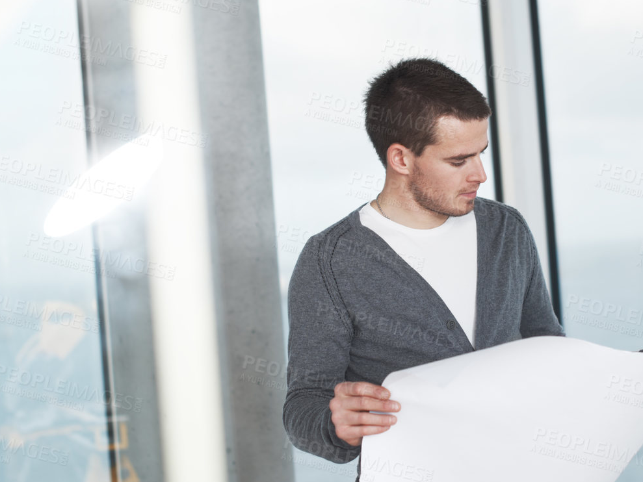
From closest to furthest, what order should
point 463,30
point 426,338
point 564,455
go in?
point 564,455
point 426,338
point 463,30

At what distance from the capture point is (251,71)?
8.23ft

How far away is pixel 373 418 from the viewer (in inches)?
49.6

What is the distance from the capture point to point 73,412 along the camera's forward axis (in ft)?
7.94

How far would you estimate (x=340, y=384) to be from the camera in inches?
51.9

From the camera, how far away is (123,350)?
245cm

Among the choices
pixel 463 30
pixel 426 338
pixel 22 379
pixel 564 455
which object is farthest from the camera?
pixel 463 30

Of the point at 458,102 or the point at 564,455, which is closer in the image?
the point at 564,455

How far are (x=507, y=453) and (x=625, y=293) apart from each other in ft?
4.90

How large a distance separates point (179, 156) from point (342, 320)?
1.15 meters

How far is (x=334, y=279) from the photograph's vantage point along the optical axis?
1.50 m

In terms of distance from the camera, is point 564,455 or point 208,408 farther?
point 208,408

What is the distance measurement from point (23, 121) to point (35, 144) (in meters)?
0.07

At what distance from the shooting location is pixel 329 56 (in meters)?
2.66

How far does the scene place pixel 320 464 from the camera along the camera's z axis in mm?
2592

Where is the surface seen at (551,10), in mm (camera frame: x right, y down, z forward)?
(742, -744, 2730)

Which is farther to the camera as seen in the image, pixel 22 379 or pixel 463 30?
pixel 463 30

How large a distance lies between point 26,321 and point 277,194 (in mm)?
806

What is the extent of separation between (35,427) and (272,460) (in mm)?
674

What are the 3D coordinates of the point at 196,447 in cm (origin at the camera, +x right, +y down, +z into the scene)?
(-36, 60, 247)

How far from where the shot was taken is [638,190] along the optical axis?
2521 millimetres

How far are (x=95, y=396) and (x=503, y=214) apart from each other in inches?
54.0

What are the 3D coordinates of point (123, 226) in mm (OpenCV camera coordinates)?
(-563, -41, 2448)
